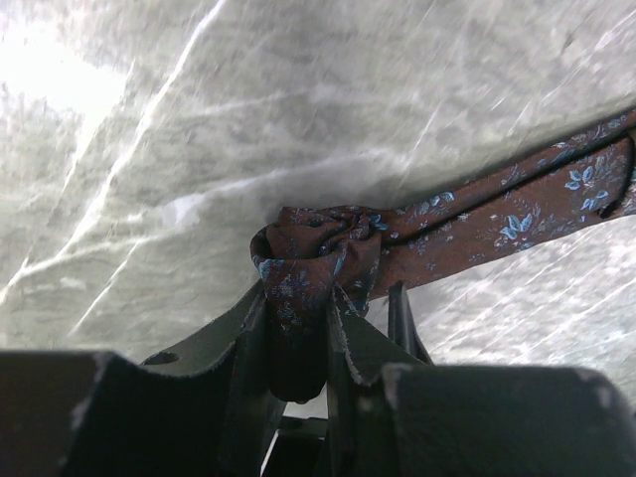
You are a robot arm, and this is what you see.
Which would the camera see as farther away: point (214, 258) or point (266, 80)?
point (214, 258)
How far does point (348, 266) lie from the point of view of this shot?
146mm
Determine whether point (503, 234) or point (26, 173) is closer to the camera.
point (26, 173)
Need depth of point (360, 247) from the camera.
146mm
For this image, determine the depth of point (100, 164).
131mm
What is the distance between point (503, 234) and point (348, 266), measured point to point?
82mm
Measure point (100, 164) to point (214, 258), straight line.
56mm
